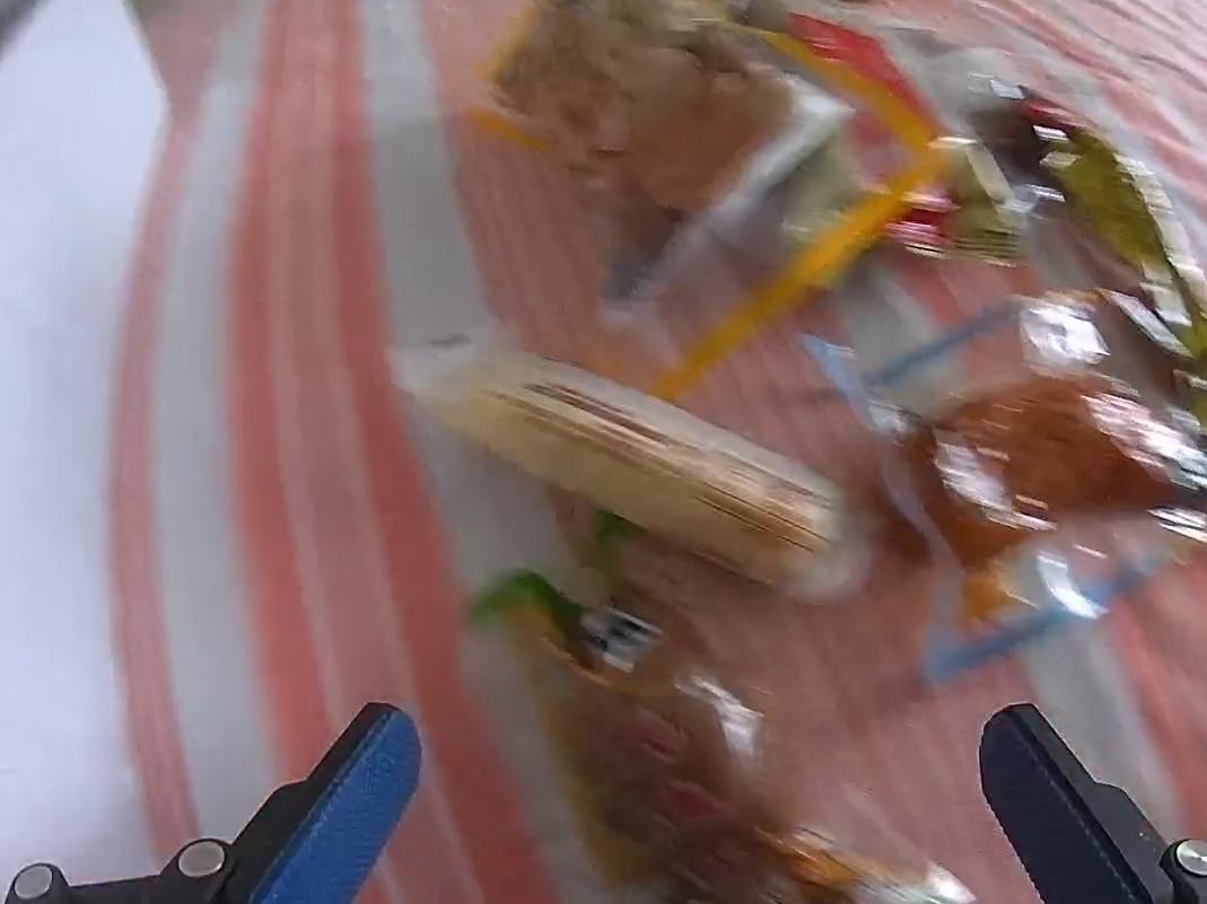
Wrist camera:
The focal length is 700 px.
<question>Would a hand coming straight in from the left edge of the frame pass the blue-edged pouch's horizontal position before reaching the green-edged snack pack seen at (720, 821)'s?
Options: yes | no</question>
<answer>no</answer>
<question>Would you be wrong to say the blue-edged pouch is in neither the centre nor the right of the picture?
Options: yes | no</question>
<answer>yes</answer>
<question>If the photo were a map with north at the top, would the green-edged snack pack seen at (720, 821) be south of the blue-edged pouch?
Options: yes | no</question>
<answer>yes</answer>
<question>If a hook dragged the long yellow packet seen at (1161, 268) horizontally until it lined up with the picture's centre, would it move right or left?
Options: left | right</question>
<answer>left</answer>
